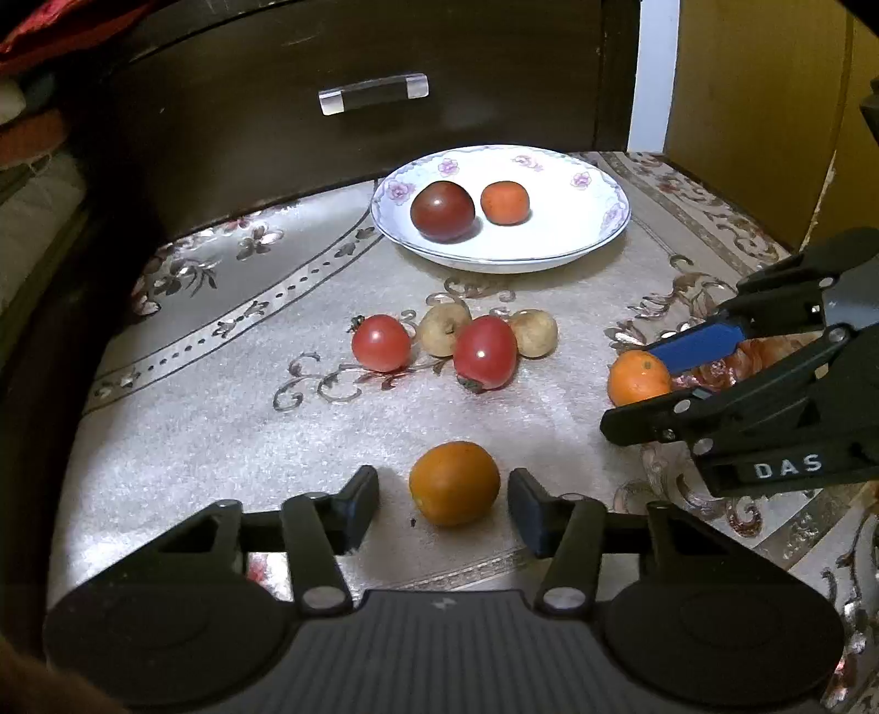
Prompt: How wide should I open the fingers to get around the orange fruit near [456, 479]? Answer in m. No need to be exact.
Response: About 0.03 m across.

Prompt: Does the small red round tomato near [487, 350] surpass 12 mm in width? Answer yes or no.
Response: Yes

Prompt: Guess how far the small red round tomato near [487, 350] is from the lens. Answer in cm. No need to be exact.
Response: Estimated at 18 cm.

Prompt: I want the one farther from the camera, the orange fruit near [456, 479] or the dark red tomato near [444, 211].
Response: The dark red tomato, I'd say.

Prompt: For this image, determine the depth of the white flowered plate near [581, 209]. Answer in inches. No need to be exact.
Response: I'd estimate 11 in.

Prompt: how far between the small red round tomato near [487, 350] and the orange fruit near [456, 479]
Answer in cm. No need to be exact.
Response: It's about 7 cm.

